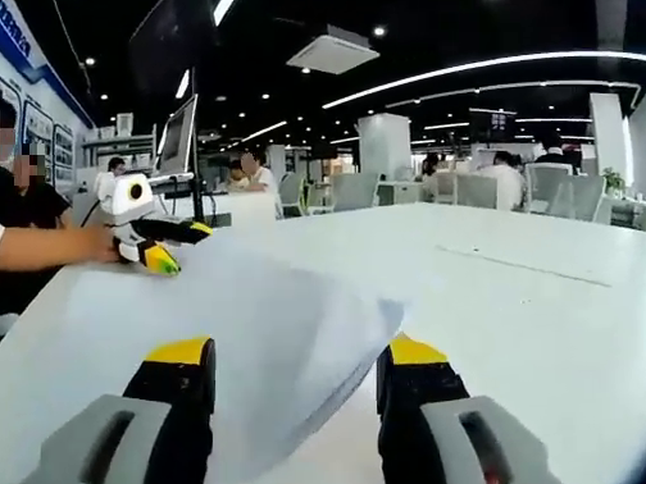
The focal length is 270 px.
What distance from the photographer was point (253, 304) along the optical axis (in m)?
0.244

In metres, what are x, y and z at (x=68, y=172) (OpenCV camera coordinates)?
(-3.727, -0.954, 2.532)

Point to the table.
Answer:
(551, 307)

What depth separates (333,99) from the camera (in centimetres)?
503.2

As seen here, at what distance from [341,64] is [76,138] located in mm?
4443

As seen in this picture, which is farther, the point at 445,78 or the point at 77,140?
the point at 445,78

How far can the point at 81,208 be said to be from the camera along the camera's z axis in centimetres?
171.3

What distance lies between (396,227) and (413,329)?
16.92 inches

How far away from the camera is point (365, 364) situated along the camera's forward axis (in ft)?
0.518

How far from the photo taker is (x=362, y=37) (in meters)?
2.702

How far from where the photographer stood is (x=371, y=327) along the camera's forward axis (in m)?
0.203

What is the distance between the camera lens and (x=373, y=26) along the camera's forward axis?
8.540ft

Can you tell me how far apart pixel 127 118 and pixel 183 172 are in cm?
462.8

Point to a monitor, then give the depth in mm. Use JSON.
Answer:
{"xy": [177, 140], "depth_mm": 751}

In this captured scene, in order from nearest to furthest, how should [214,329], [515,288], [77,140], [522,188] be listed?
[214,329] < [515,288] < [522,188] < [77,140]

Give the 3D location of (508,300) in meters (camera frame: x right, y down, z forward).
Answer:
(0.184, 0.061, 0.217)

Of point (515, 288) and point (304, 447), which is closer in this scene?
point (304, 447)

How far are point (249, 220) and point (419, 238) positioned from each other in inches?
71.35

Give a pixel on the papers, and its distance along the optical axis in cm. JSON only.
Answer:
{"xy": [167, 319], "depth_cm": 20.1}

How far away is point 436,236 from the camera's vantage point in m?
0.496
